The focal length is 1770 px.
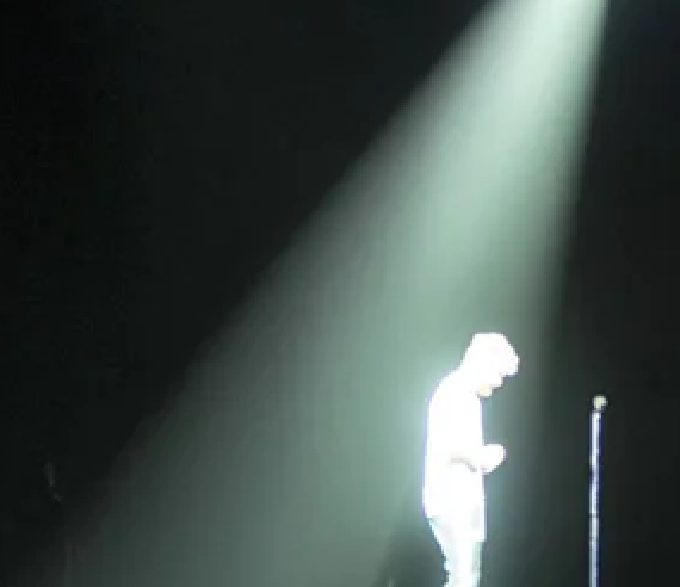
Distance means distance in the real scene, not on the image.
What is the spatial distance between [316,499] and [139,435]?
3.20 feet

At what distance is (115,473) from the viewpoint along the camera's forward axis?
9.23 metres

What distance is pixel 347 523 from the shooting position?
9194 mm

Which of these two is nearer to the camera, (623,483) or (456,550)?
(456,550)

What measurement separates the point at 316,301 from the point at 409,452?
95cm

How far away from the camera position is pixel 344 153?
9.45 meters

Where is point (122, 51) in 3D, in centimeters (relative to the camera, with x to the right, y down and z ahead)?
(-115, -128, 938)

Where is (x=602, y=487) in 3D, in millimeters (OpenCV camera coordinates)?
(1299, 962, 8773)

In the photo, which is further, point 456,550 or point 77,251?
point 77,251

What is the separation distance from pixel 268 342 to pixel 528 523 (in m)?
1.69

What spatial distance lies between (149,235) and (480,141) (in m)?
1.89

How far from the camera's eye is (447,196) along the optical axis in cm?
961

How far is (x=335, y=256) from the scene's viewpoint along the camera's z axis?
31.0 feet

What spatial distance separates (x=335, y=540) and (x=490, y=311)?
143 centimetres

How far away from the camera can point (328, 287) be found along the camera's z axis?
30.9ft

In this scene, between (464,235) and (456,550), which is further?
(464,235)

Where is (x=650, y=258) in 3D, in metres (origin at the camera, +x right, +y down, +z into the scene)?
(1.59, -0.18, 9.09)

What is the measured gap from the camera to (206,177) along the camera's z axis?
943cm

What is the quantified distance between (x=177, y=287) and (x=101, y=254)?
0.44 meters

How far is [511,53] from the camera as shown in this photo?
32.3ft

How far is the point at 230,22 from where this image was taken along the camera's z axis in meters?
9.48
